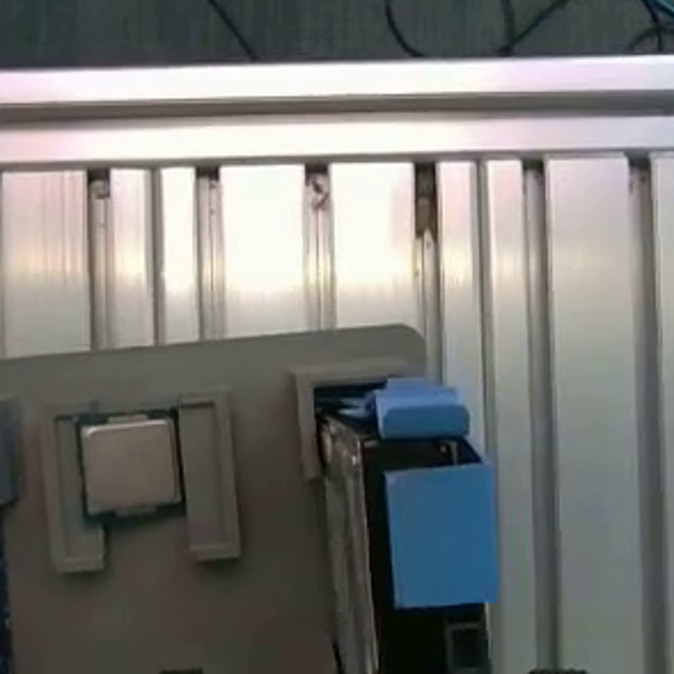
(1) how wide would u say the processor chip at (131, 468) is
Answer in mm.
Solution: 31mm
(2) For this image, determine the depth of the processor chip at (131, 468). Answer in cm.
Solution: 31.3cm
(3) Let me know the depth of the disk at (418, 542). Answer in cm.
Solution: 17.2cm
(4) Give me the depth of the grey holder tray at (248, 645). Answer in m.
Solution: 0.321m
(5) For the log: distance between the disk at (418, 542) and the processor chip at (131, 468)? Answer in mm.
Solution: 162mm
